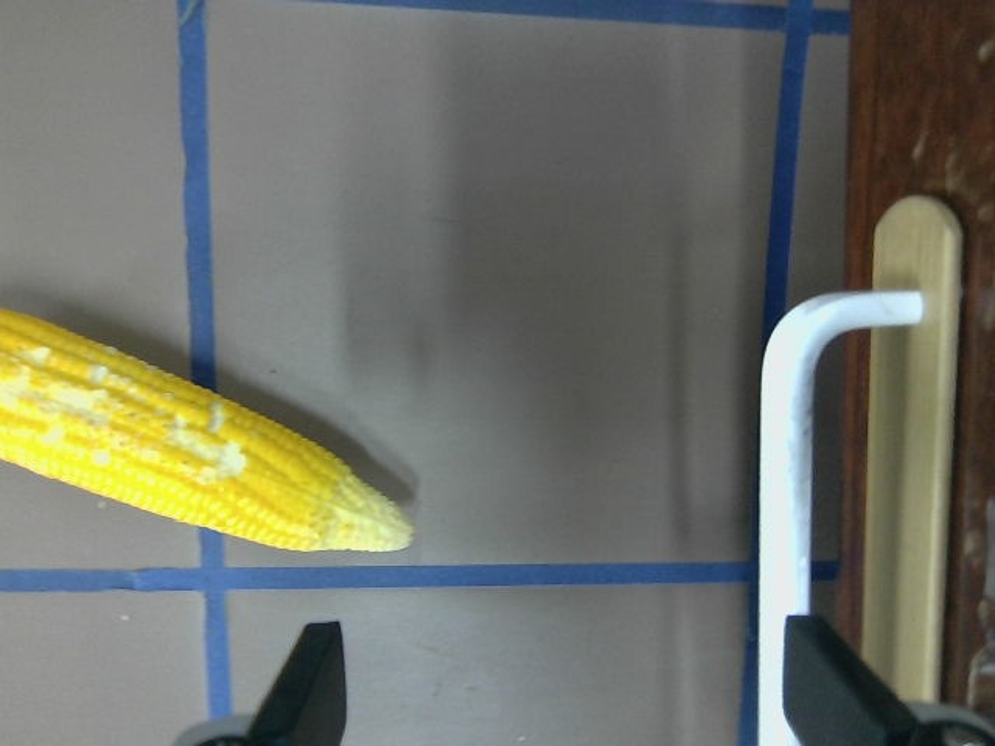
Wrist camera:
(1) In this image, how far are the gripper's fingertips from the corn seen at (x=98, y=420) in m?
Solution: Straight-line range from the fingertips to the corn: 0.182 meters.
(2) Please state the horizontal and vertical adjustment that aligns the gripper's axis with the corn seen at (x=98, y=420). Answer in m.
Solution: To line the gripper up with the corn seen at (x=98, y=420) in its own frame, it should move 0.153 meters left and 0.031 meters up.
